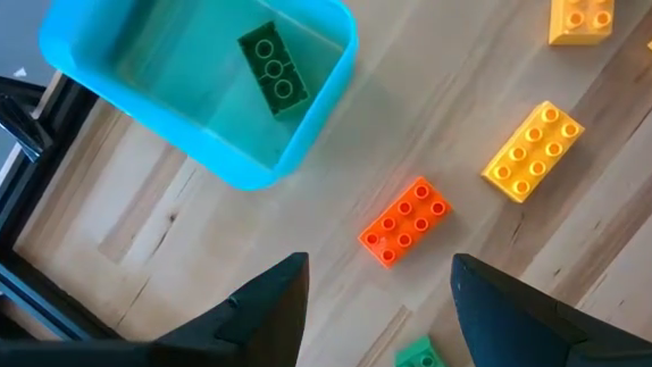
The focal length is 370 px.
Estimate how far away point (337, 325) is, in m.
0.29
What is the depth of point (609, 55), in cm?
25.6
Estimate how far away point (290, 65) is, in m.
0.27
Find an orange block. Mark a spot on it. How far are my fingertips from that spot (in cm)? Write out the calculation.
Where the fingertips would meet: at (387, 272), depth ≈ 11.0 cm
Orange block: at (404, 219), depth ≈ 26.1 cm
Ahead = object depth - fingertip depth = 26.1 - 11.0 = 15.1 cm
Right of the fingertips ≈ 2.6 cm
Down from the fingertips ≈ -1.0 cm
Distance = sqrt(ahead^2 + right^2 + down^2) = sqrt(15.1^2 + 2.6^2 + (-1.0)^2) = 15.4 cm
